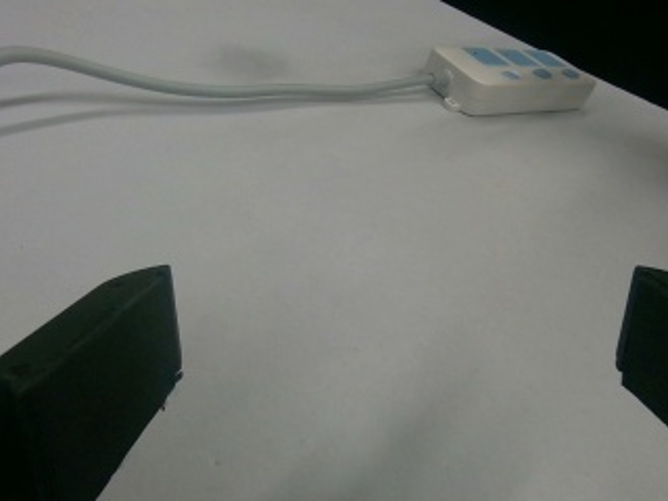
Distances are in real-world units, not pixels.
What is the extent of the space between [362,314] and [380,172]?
110 millimetres

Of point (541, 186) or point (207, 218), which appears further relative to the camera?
point (541, 186)

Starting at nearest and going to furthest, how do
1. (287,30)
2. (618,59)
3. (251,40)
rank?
(251,40)
(287,30)
(618,59)

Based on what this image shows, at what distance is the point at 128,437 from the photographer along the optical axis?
0.241ft

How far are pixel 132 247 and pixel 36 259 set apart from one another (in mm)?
34

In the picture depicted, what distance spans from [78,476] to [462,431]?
0.446 ft

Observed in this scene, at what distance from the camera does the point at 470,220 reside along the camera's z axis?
0.259 meters

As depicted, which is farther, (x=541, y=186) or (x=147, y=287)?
(x=541, y=186)

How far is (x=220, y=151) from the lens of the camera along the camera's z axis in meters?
0.253

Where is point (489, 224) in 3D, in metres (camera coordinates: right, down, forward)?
(0.091, -0.015, 0.260)

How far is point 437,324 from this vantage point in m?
0.198

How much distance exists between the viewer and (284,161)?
260 mm

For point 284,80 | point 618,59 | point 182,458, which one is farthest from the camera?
point 618,59

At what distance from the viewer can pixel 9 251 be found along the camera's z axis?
180 mm

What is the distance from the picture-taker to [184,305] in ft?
0.587

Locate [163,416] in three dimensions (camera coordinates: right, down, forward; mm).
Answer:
(-54, 53, 148)

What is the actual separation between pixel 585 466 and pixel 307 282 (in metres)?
0.130

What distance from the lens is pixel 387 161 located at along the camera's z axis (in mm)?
284

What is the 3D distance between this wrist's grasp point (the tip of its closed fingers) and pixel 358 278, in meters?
0.095

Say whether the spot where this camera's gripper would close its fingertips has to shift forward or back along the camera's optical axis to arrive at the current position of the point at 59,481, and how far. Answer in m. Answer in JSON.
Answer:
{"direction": "back", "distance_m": 0.054}

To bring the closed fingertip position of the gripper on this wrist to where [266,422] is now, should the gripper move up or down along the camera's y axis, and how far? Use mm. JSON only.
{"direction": "down", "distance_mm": 50}

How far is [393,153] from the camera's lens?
29.2cm

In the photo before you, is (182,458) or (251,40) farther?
(251,40)

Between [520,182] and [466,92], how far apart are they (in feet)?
0.313

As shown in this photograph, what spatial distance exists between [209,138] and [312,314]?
0.129m

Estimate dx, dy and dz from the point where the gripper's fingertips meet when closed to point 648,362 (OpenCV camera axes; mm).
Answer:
(39, 12, -37)

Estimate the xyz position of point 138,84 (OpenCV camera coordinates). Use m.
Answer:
(-0.115, -0.098, 0.271)
